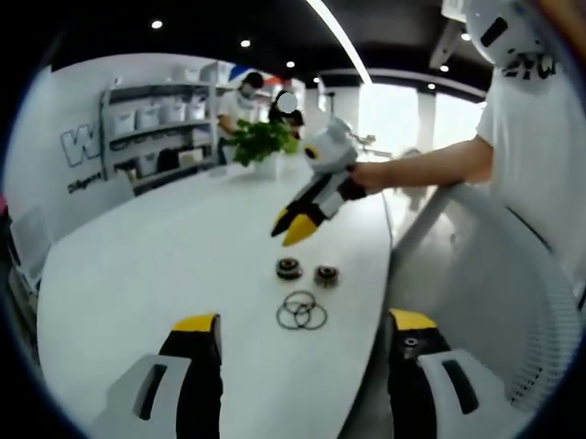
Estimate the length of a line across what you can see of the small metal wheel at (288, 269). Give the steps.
Real span ≈ 4.1 cm
Endpoints: (276, 269), (301, 269)
Apparent span = 301 − 276 = 25 px
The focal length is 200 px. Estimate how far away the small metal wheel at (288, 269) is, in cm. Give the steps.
Distance from the camera = focal length × real span ÷ apparent span = 200 × 4.1 ÷ 25 = 32.8 cm
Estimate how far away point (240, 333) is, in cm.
21.2
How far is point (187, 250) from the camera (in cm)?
37.6
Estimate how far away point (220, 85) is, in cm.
200.3
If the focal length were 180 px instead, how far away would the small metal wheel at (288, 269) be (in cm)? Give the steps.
Distance from the camera = focal length × real span ÷ apparent span = 180 × 4.1 ÷ 25 = 29.5 cm
